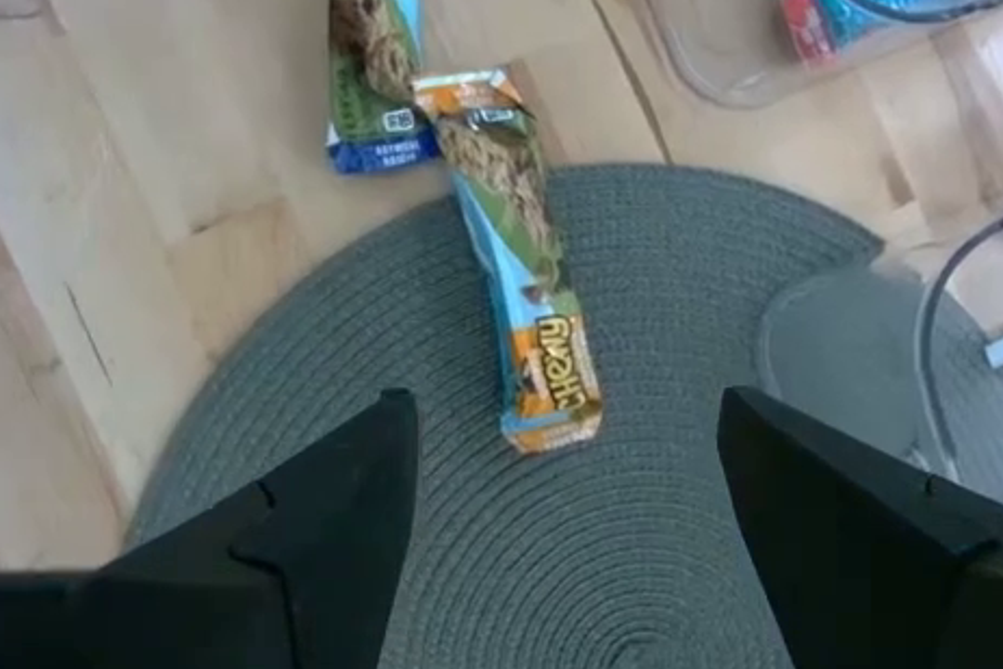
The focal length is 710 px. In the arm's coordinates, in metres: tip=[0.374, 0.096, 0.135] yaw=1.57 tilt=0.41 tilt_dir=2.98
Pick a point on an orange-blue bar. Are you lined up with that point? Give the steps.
Orange-blue bar: at (525, 321)
Going straight down, the gripper lands at: (527, 379)
Gap right in the picture ≈ 0.000 m
Gap up in the picture ≈ 0.020 m
Picture right, in the arm's axes = (cos(yaw), sin(yaw)) = (cos(1.57), sin(1.57)) = (0.001, 1.000)
Picture up, in the arm's axes = (-sin(yaw), cos(yaw)) = (-1.000, 0.001)
Move = gap right × picture right + gap up × picture up = 0.000 × (0.001, 1.000) + 0.020 × (-1.000, 0.001) = (-0.020, 0.000) m
Target = tip + move = (0.374, 0.096) + (-0.020, 0.000) = (0.354, 0.096) m
Distance to move = √((-0.020)² + 0.000²) = 0.02000 m
Lined up (within 0.02 m)? 0.02000 ≥ 0.02, so no
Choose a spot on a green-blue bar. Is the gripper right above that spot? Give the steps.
Green-blue bar: at (375, 29)
Going straight down, the gripper lands at: (527, 379)
Gap right in the picture ≈ -0.050 m
Gap up in the picture ≈ 0.117 m
Picture right, in the arm's axes = (cos(yaw), sin(yaw)) = (cos(1.57), sin(1.57)) = (0.001, 1.000)
Picture up, in the arm's axes = (-sin(yaw), cos(yaw)) = (-1.000, 0.001)
Move = gap right × picture right + gap up × picture up = -0.050 × (0.001, 1.000) + 0.117 × (-1.000, 0.001) = (-0.117, -0.050) m
Target = tip + move = (0.374, 0.096) + (-0.117, -0.050) = (0.257, 0.046) m
Distance to move = √((-0.117)² + (-0.050)²) = 0.127 m
Lined up (within 0.02 m)? 0.127 ≥ 0.02, so no
